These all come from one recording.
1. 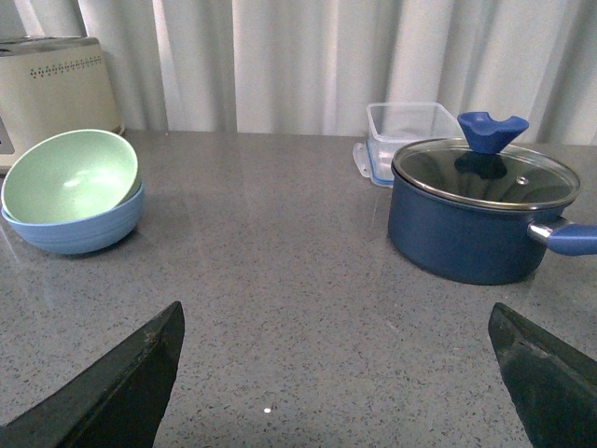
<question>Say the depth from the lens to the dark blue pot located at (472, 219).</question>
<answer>31.8 cm</answer>
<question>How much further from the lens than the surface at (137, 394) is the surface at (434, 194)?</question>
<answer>25.2 cm</answer>
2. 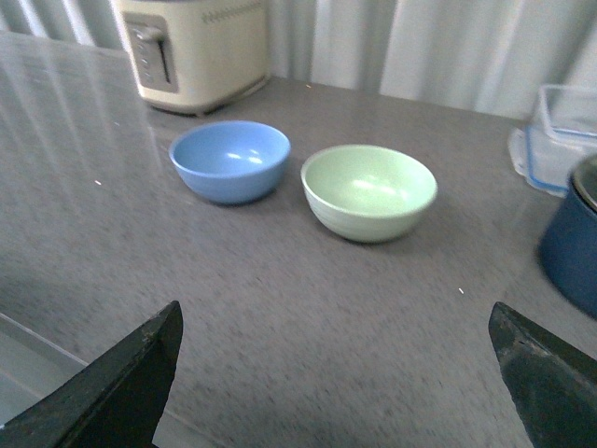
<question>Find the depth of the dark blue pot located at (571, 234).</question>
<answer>31.7 cm</answer>
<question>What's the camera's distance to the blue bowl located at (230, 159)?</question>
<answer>48.1 cm</answer>
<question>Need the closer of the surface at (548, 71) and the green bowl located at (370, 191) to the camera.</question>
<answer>the green bowl located at (370, 191)</answer>
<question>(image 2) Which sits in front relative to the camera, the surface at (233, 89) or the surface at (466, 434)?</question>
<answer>the surface at (466, 434)</answer>
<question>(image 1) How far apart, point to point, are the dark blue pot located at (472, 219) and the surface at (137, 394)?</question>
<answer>30.6 cm</answer>
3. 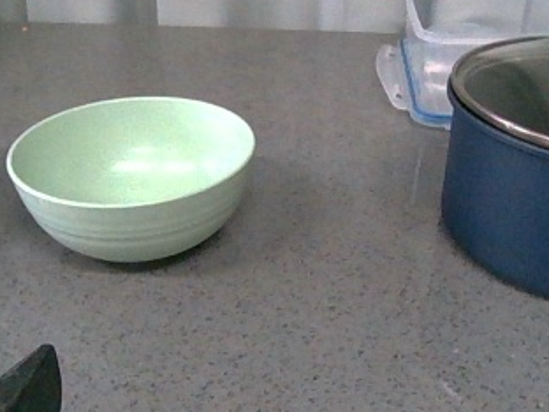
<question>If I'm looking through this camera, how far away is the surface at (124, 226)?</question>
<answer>34.5 cm</answer>
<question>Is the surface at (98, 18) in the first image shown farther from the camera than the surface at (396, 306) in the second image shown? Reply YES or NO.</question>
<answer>YES</answer>
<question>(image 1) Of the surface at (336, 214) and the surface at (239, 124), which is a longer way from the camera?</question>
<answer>the surface at (239, 124)</answer>
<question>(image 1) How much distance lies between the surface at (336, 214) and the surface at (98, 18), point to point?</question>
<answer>59.0 cm</answer>
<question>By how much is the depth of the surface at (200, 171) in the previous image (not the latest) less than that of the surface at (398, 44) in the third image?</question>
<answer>26.9 cm</answer>
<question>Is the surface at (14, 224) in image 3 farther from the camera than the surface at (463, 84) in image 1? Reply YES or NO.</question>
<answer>NO</answer>
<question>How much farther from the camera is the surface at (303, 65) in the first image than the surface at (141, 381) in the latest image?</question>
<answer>41.0 cm</answer>
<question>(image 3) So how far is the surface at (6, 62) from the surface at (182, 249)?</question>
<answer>41.4 cm</answer>
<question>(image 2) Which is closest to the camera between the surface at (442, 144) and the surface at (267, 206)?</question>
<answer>the surface at (267, 206)</answer>
